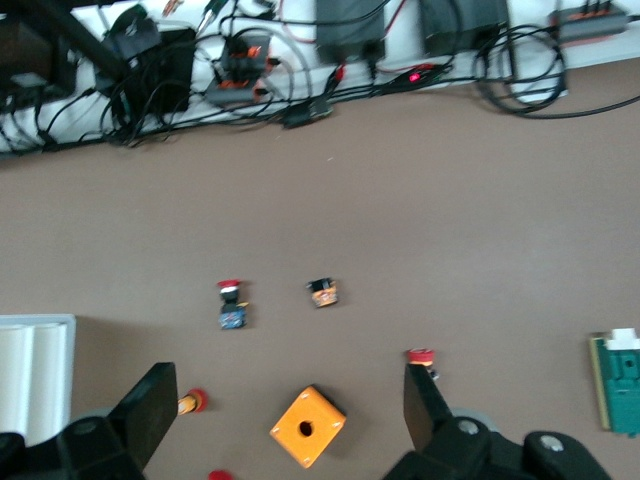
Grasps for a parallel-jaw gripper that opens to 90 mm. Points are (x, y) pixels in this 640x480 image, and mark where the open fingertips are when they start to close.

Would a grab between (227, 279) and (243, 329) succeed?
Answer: Yes

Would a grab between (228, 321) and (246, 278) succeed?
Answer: No

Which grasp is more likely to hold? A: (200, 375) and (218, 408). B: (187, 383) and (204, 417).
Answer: B

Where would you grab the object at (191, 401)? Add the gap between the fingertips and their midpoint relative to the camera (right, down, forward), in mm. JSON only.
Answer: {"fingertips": [[177, 404], [212, 397]], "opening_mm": 63, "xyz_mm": [-208, 255, 627]}

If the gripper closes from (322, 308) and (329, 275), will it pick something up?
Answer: Yes

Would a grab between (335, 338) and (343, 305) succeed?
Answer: No

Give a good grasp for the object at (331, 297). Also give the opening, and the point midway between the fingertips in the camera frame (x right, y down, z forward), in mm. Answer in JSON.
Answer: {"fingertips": [[308, 296], [343, 288]], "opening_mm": 58, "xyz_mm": [5, 77, 622]}

